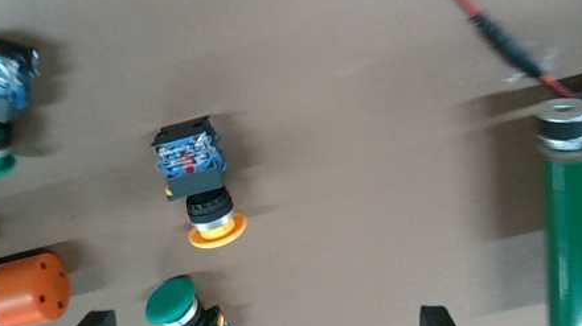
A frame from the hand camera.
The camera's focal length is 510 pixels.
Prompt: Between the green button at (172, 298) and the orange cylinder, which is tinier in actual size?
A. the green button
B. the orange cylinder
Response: A

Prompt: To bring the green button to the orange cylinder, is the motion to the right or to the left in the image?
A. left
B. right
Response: A

